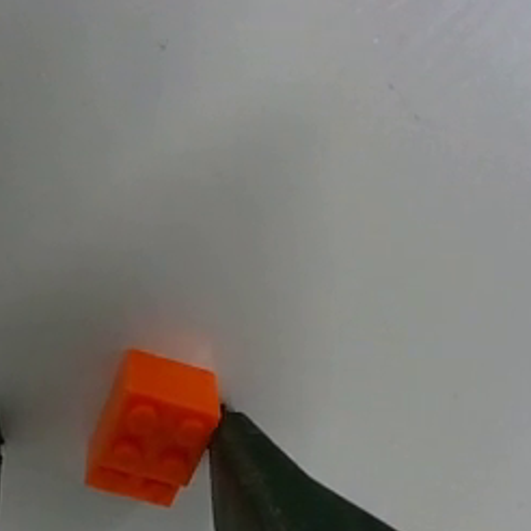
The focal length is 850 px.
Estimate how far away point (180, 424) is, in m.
0.135
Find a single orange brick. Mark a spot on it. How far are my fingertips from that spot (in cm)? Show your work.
Where the fingertips would meet: at (101, 430), depth ≈ 14.9 cm
Single orange brick: at (154, 424), depth ≈ 13.4 cm
Forward = object depth − fingertip depth = 13.4 − 14.9 = -1.5 cm
Right of the fingertips ≈ 0.9 cm
Down from the fingertips ≈ -0.3 cm
Distance = √(forward² + right² + down²) = √((-1.5)² + 0.9² + (-0.3)²) = 1.8 cm
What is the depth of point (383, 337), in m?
0.140
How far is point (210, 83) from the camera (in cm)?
11.9
